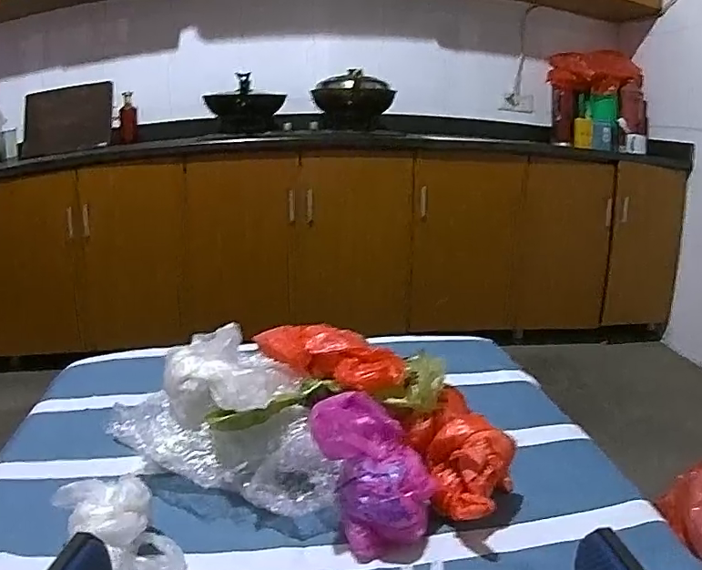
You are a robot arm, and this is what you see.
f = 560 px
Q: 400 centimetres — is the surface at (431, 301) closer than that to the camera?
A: yes
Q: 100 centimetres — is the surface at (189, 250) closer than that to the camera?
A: no
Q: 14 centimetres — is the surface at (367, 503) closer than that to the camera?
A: no
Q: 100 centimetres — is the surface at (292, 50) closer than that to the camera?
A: no
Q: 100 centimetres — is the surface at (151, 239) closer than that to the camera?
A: no
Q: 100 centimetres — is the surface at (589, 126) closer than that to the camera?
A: no
